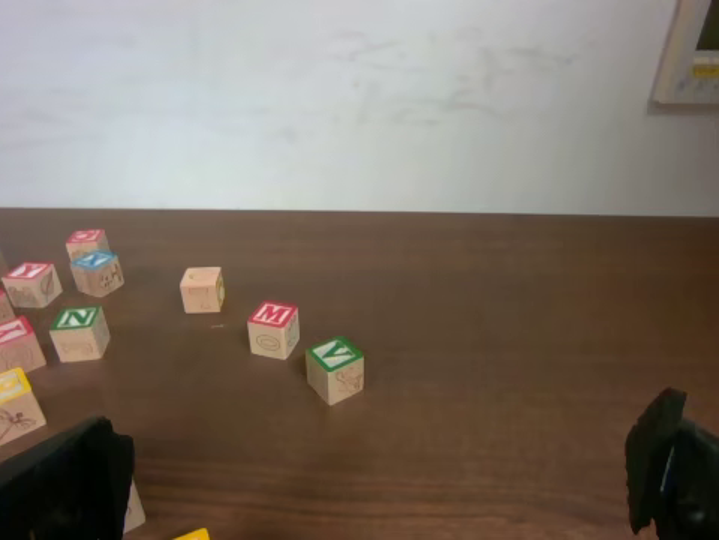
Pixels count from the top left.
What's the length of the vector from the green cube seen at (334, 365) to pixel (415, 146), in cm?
34.3
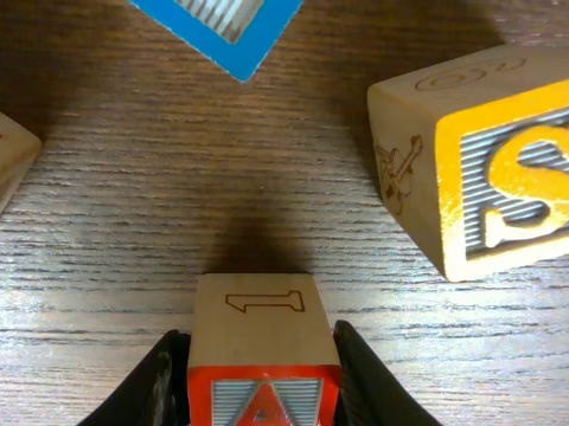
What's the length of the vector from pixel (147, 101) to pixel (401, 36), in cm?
5.3
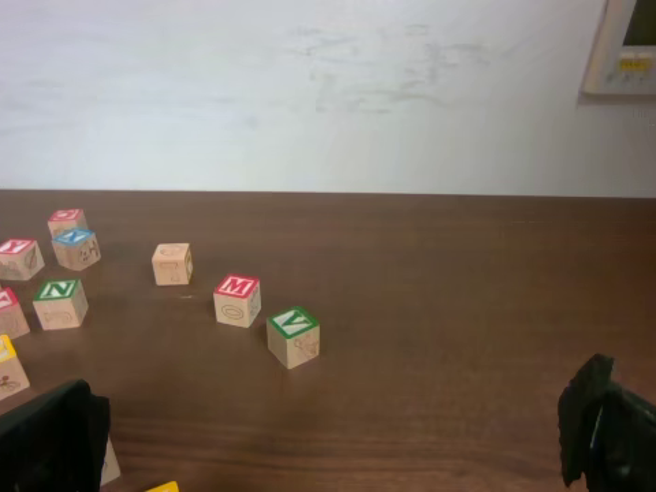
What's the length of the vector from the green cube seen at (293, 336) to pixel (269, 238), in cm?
20.5
